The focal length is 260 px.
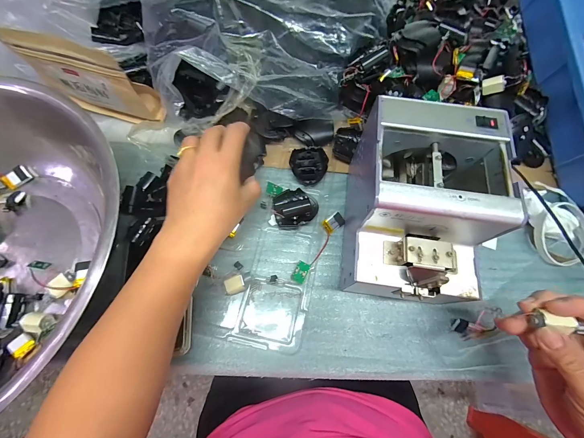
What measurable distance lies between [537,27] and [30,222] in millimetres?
795

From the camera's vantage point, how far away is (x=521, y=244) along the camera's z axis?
1.193 ft

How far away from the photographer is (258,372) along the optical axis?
301mm

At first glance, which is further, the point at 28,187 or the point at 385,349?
the point at 28,187

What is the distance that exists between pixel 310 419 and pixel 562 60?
587 millimetres

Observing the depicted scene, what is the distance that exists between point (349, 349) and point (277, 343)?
8.6cm

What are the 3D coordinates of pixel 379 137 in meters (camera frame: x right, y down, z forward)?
(0.082, -0.076, 0.247)

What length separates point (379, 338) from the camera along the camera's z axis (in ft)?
1.04

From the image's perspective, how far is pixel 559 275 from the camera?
13.58 inches

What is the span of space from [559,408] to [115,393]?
0.37 metres

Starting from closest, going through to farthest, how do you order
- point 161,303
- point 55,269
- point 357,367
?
point 161,303, point 357,367, point 55,269

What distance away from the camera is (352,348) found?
12.27 inches

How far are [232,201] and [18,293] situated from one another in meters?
0.29

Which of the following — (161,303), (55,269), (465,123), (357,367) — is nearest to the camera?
(161,303)

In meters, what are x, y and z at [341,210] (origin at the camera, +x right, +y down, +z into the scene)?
(0.070, -0.012, 0.371)

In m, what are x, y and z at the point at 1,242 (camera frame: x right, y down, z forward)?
(-0.375, 0.030, 0.341)

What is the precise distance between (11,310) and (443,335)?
0.50 metres

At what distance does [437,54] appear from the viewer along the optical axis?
0.35 metres

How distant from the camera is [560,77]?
37.1cm

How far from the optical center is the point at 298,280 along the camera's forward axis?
33.0 centimetres

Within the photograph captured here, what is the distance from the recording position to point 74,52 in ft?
1.02

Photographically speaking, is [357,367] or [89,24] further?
[89,24]

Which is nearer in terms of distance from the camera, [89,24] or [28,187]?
[28,187]
